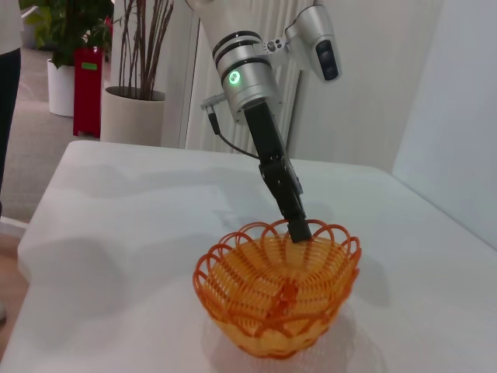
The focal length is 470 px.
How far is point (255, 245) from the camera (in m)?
0.458
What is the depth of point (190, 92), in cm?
185.9
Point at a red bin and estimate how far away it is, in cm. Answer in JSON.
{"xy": [88, 86], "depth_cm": 330.4}
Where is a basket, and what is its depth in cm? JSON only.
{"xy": [272, 298], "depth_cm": 41.3}
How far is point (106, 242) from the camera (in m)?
0.517
